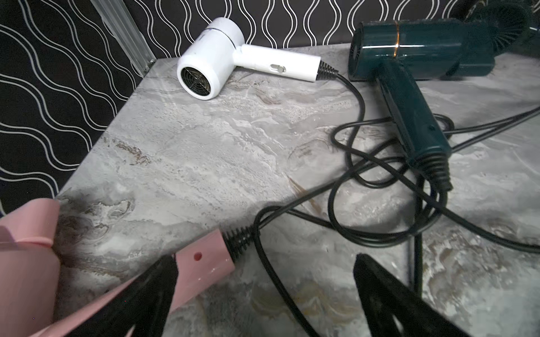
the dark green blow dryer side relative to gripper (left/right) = right
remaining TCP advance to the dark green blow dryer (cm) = 19
